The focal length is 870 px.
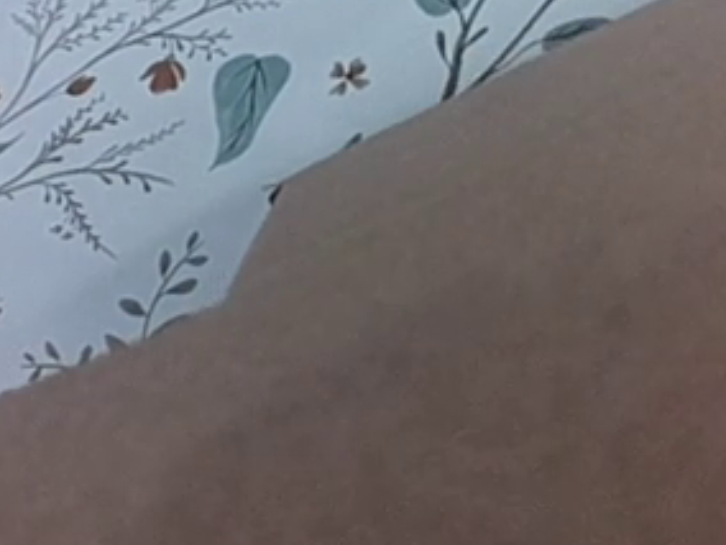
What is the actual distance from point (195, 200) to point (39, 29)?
0.082 metres

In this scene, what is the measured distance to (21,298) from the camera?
0.200 metres

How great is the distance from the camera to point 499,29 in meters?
0.212

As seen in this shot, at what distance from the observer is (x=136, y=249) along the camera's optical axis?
0.658 ft

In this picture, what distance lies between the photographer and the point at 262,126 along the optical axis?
0.210 meters

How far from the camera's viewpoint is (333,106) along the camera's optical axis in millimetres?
209

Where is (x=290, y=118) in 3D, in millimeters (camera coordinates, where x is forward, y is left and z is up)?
(209, 18, 37)

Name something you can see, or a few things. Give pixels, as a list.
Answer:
- cardboard [686,426]

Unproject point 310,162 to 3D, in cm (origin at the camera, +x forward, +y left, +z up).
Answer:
(20.3, 1.2, 2.6)

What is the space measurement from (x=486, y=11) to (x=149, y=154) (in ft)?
0.306

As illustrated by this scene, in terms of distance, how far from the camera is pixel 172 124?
0.214 m

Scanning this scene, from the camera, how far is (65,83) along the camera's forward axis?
225 millimetres

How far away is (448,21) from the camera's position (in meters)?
0.215
